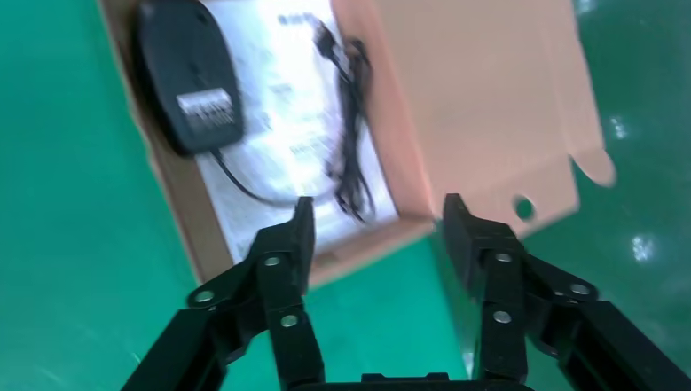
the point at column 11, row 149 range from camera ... 24.0 cm
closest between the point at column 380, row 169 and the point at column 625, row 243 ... the point at column 380, row 169
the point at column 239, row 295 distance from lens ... 10.6 cm
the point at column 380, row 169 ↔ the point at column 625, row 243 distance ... 37.7 cm
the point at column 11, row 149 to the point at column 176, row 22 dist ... 12.8 cm
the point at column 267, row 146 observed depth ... 31.0 cm
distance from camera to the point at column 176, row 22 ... 26.0 cm
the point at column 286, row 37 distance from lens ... 32.2 cm
